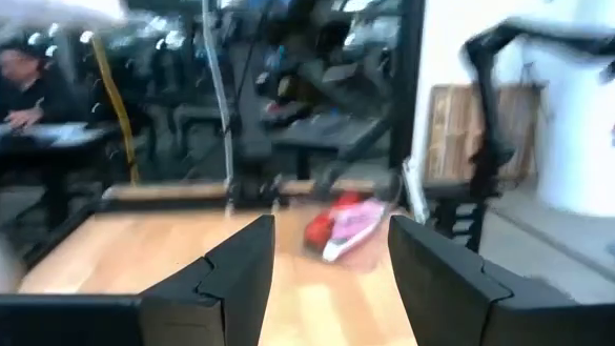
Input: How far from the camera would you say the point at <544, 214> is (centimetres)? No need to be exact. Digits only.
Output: 308
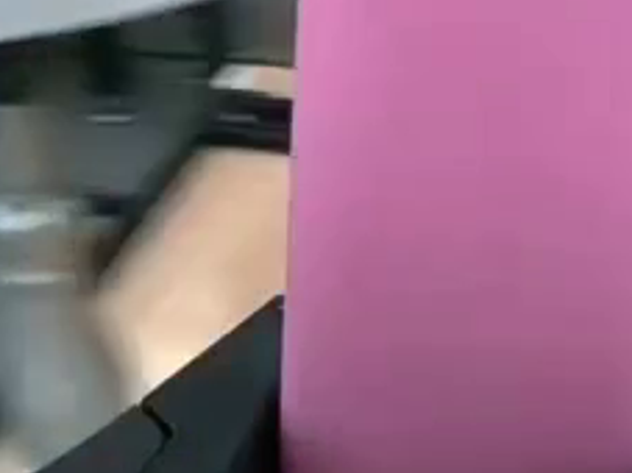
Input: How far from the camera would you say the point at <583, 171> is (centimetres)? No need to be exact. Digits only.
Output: 6
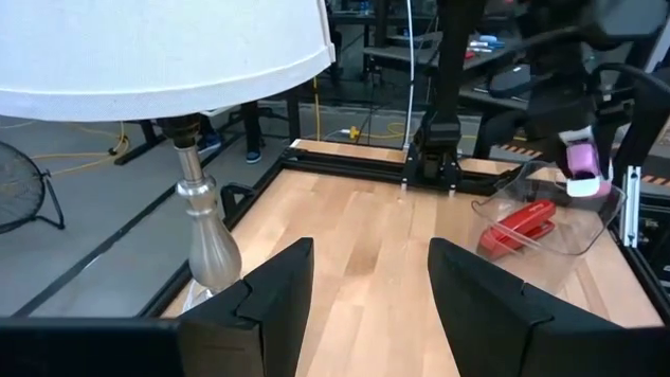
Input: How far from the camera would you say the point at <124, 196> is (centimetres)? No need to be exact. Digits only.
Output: 235
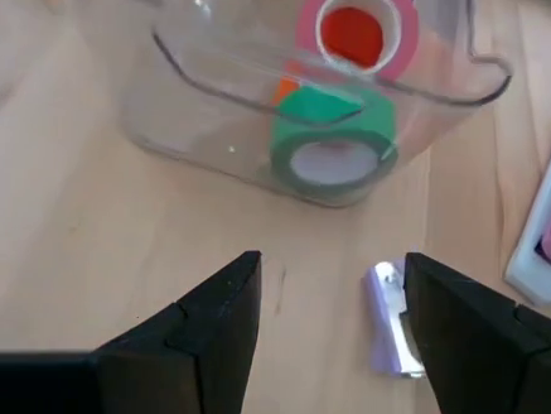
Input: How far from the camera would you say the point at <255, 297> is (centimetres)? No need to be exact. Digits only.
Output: 9
